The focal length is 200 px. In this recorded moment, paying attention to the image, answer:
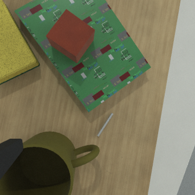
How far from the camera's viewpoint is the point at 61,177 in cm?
32.8

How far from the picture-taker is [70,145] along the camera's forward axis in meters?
0.307

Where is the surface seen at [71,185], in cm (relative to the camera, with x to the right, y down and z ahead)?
(-2.9, 9.9, 23.1)

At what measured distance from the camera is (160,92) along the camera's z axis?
0.348m

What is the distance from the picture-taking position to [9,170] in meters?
0.281

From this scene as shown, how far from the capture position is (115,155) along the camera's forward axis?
0.339 meters

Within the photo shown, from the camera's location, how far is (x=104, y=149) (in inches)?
13.31

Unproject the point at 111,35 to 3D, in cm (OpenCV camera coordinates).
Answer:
(2.3, -10.0, 32.0)

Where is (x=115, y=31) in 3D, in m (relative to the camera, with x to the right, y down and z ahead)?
(0.030, -0.107, 0.320)

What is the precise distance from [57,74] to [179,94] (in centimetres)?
21.9

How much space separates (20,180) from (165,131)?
0.242 metres

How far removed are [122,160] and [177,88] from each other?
0.164m

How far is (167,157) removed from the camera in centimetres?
34.5

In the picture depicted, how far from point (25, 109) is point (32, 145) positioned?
0.381ft

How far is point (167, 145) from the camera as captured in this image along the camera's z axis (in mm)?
346

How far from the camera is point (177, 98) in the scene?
0.350 meters
